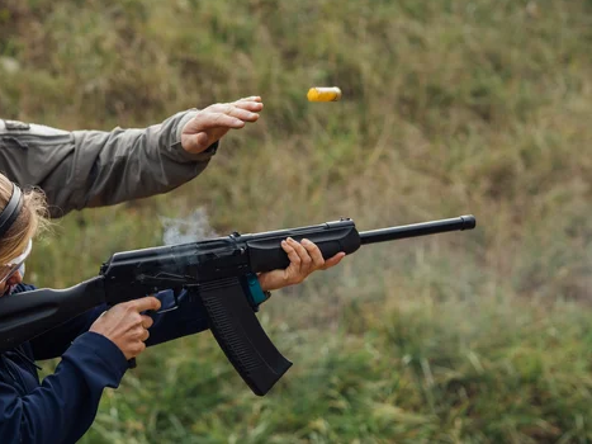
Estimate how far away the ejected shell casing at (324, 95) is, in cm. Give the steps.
Edges: (306, 95), (342, 94)
True size ≈ 10.8 cm
Apparent size = √((342 − 306)² + (95 − 94)²) = 36 px
Focal length ≈ 1930 px
Depth = focal length × true size ÷ apparent size = 1930 × 10.8 ÷ 36 = 579.0 cm
